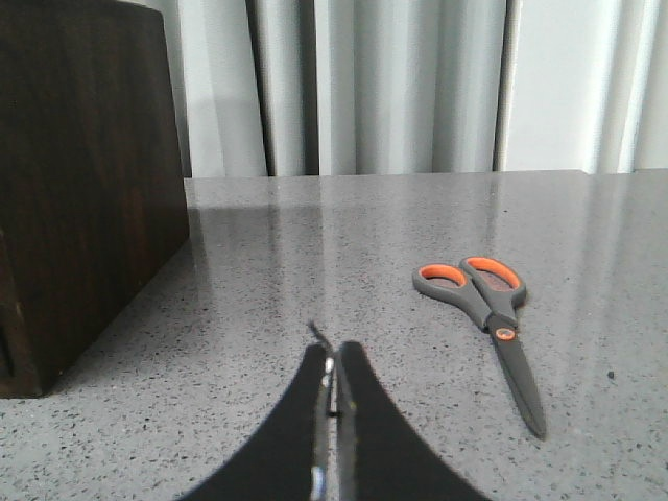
* **fingertip-to-scissors at (483, 287) lateral offset:** 107 millimeters to the right.
* **jaw tips to the scissors at (483, 287) forward along the approach axis:** 230 millimeters.
